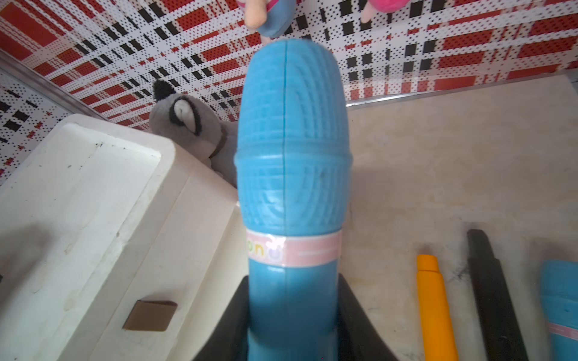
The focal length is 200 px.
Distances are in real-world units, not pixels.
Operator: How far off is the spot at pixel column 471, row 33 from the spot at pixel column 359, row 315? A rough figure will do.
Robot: approx. 19 inches
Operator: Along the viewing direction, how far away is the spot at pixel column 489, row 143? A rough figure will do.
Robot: approx. 13 inches
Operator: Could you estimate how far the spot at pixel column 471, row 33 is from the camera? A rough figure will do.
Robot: approx. 13 inches
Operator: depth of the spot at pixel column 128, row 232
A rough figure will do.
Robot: approx. 6 inches
